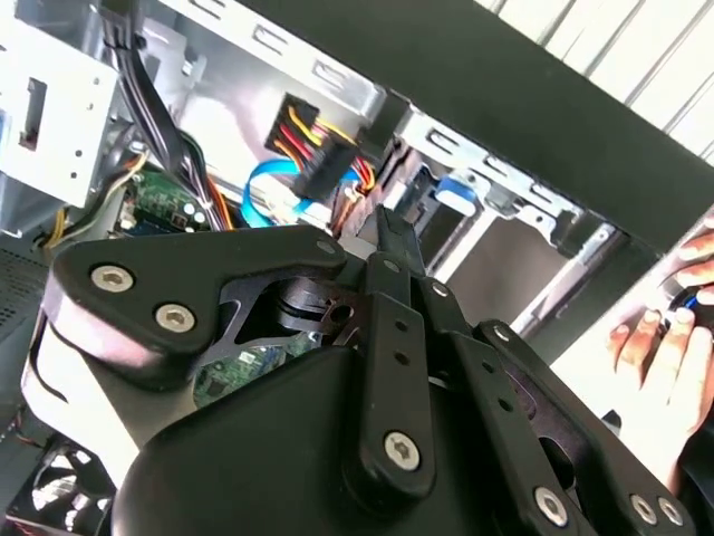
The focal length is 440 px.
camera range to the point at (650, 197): 17 cm
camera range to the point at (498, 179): 17 cm
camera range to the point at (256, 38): 15 cm
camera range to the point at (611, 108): 15 cm
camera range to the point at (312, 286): 11 cm
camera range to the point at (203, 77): 31 cm
